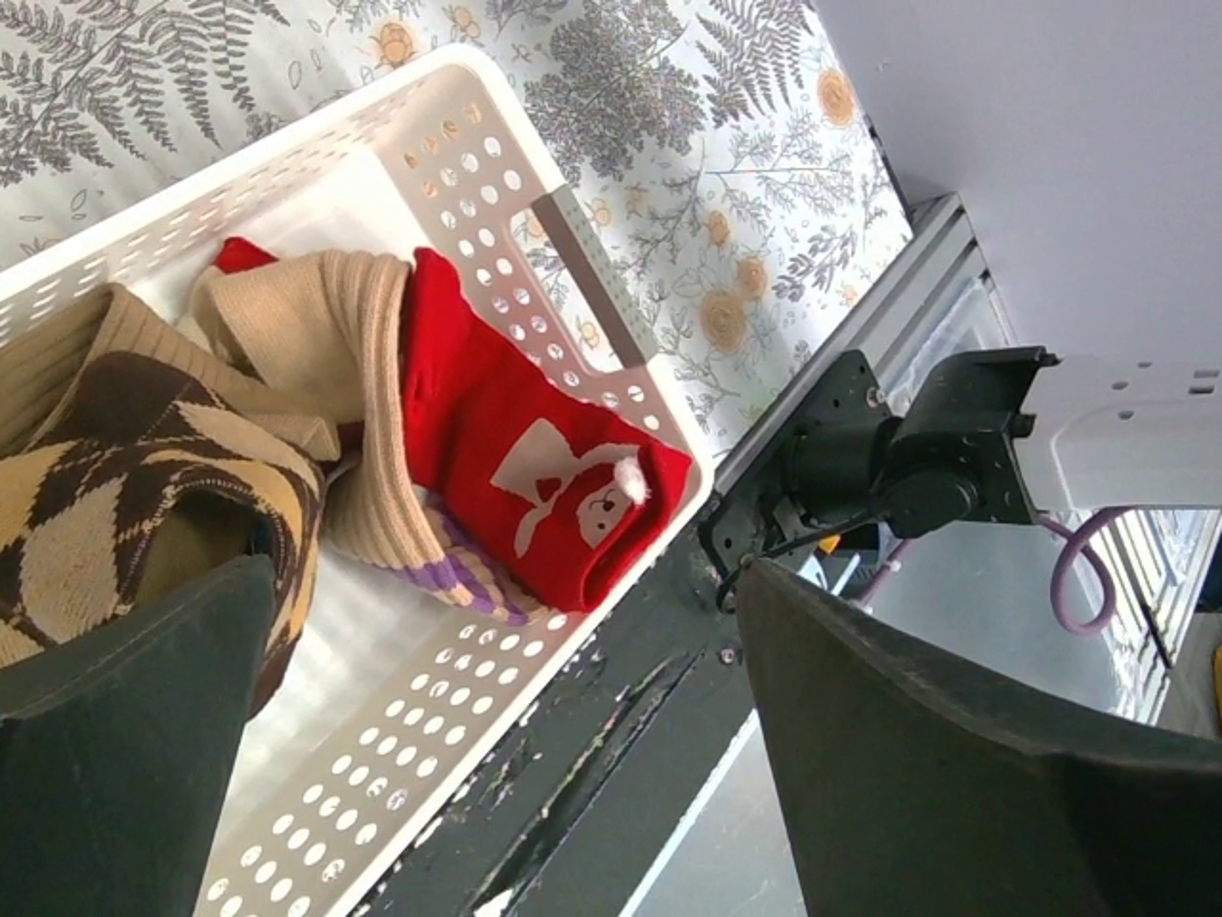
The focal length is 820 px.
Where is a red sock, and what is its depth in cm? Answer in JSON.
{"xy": [516, 449], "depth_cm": 35.2}
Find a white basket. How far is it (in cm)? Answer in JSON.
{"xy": [415, 167], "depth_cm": 35.7}
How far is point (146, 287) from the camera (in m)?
0.31
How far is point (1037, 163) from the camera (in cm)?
61.8
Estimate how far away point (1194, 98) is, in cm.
53.7
